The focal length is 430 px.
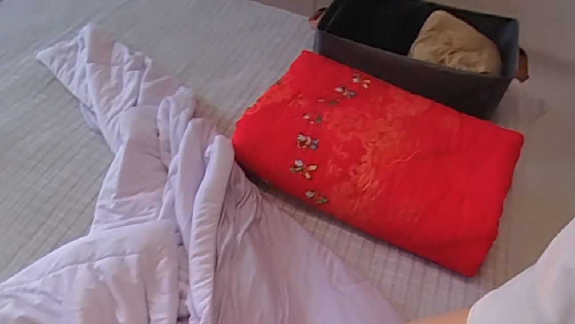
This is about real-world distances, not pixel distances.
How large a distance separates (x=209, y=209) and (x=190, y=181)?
0.085 m

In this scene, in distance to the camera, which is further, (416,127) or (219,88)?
(219,88)

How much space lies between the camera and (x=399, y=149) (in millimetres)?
873

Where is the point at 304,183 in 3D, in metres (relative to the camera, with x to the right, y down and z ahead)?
(0.035, 0.043, 0.869)

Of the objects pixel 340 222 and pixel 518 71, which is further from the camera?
pixel 518 71

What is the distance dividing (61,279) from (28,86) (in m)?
0.606

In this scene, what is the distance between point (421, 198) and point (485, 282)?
0.203 meters

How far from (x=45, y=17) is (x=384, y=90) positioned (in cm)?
110.8

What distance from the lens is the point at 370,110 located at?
3.140ft

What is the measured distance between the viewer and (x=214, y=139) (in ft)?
3.015

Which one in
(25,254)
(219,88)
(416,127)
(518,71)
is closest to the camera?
(25,254)

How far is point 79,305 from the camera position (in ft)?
2.172

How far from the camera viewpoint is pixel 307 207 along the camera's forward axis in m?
0.909

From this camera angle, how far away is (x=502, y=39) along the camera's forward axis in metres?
1.143

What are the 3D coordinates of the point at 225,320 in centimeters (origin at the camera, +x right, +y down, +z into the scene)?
(-10.3, 26.1, 70.7)

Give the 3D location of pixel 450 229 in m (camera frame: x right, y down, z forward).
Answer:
(0.305, 0.126, 0.802)

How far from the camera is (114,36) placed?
132.7 cm

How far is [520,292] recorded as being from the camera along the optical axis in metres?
0.297

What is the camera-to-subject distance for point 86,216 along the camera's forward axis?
860 millimetres

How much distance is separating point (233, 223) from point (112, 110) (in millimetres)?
434

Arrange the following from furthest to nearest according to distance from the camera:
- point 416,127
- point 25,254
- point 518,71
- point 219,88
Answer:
point 219,88 → point 518,71 → point 416,127 → point 25,254

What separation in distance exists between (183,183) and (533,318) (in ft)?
2.189

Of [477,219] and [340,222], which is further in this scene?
[340,222]
